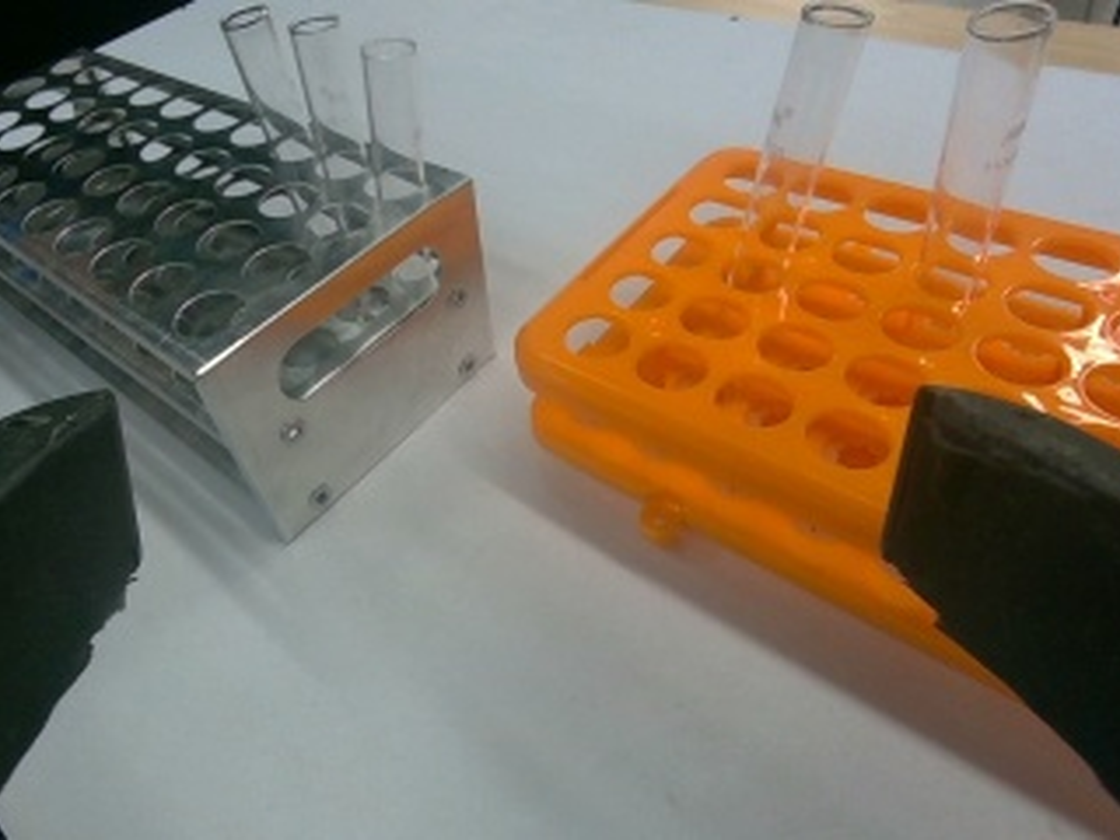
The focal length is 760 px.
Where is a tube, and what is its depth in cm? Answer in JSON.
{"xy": [785, 145], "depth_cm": 18.8}
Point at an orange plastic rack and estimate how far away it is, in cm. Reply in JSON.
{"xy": [726, 390], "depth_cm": 19.0}
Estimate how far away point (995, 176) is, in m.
0.175
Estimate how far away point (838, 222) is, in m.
0.225
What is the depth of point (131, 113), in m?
0.291
